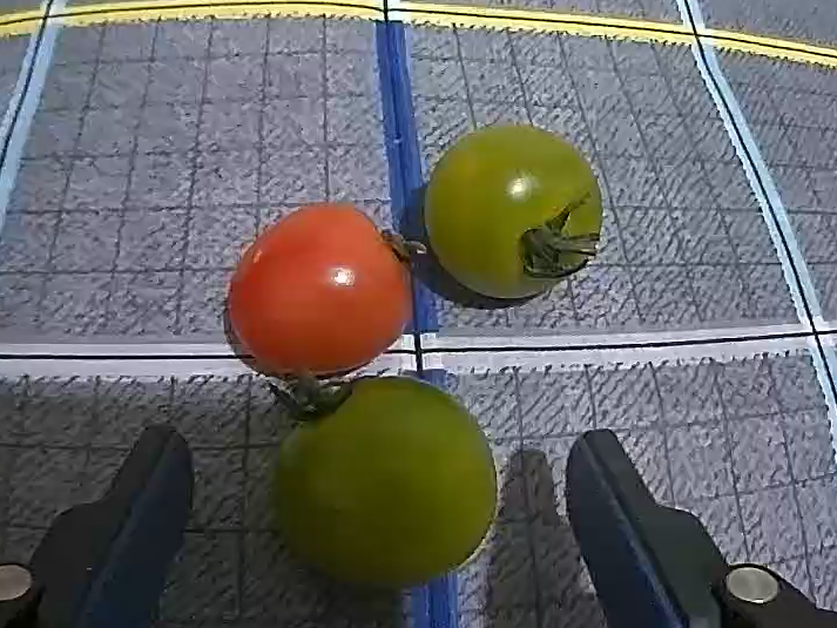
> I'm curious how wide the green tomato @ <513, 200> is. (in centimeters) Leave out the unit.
3.6
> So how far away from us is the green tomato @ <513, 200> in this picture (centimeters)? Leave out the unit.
13.5
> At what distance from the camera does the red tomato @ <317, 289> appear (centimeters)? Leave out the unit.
12.7
